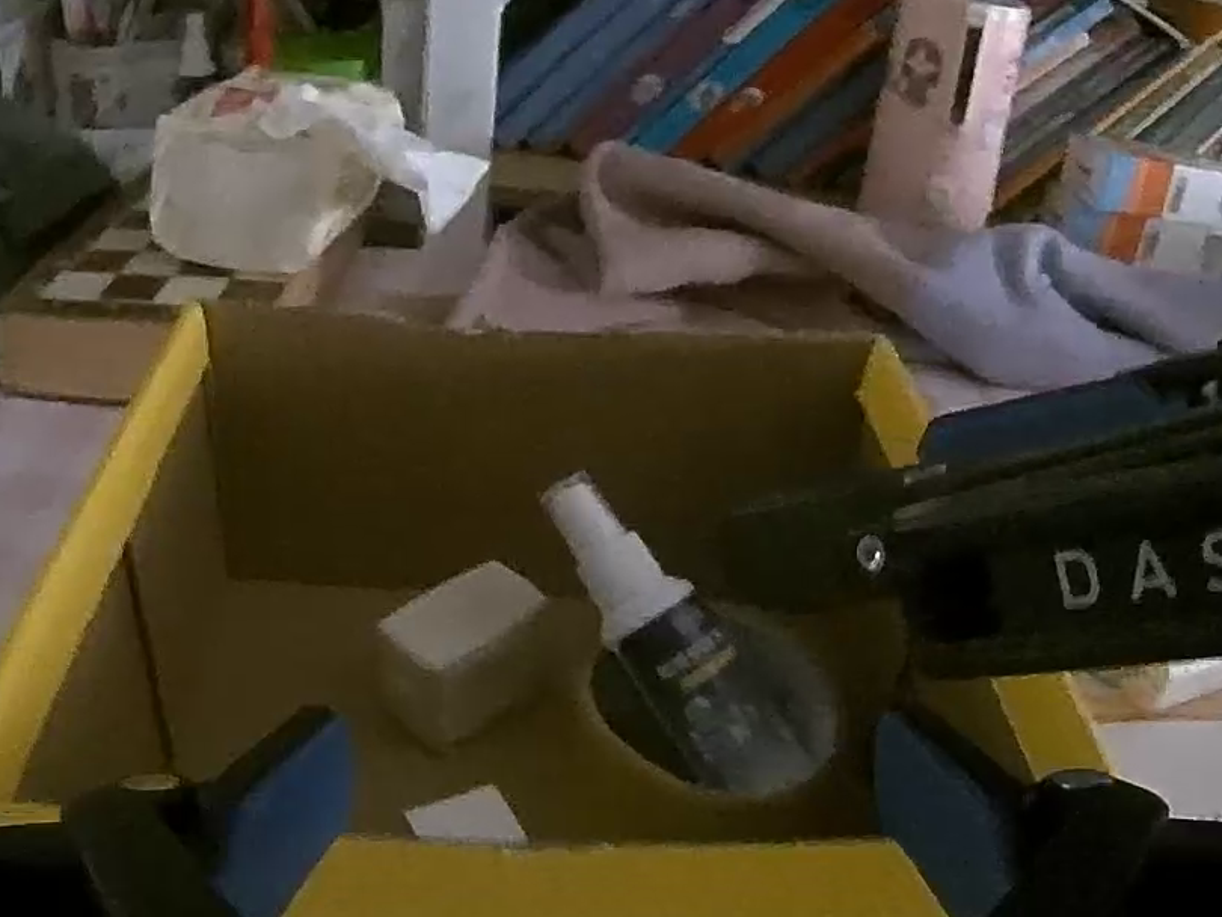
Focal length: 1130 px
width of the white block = 6.1 cm.
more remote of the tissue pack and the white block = The tissue pack.
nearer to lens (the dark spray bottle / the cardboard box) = The cardboard box.
